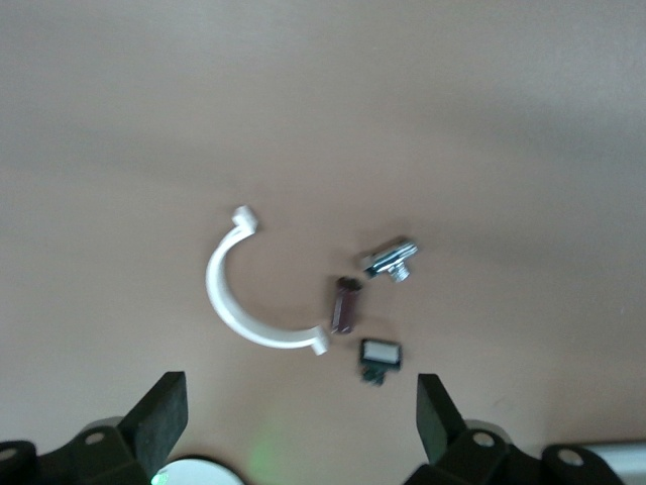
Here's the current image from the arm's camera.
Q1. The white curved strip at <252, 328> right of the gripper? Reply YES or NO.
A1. NO

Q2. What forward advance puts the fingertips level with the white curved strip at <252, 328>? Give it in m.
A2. Roughly 0.31 metres ahead of the tips.

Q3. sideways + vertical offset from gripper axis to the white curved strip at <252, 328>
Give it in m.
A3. Shift 0.08 metres left and 0.07 metres down.

